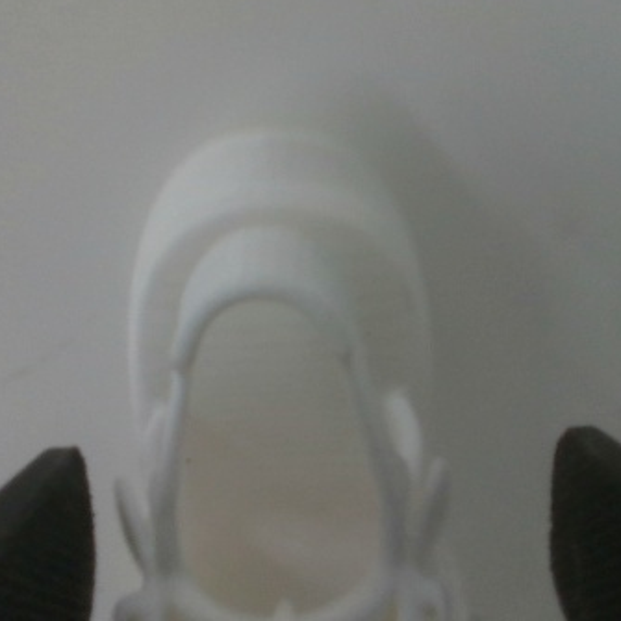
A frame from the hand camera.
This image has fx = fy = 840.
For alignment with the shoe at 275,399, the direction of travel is left.
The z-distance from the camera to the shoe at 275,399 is 16.5 centimetres.
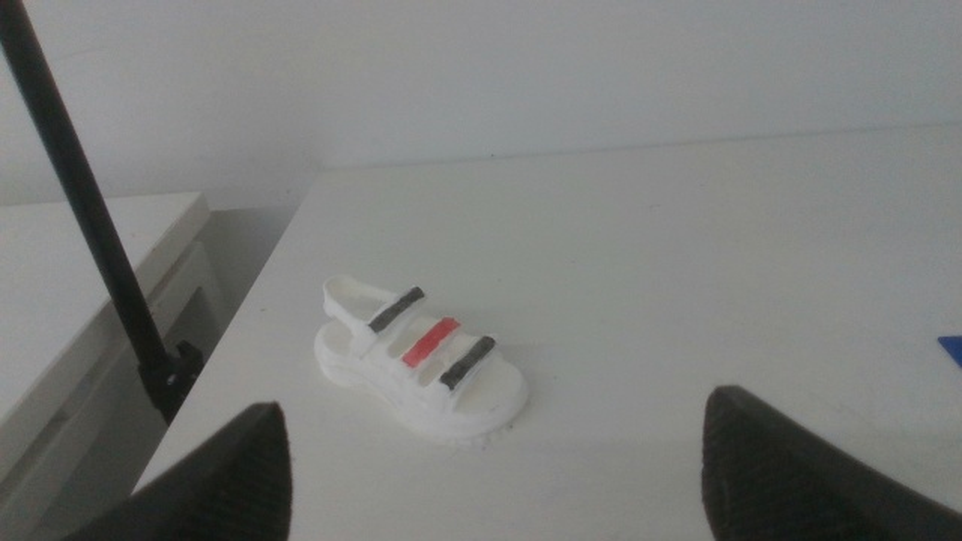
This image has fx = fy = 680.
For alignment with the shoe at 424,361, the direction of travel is left.
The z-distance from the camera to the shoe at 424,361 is 34.0 centimetres.
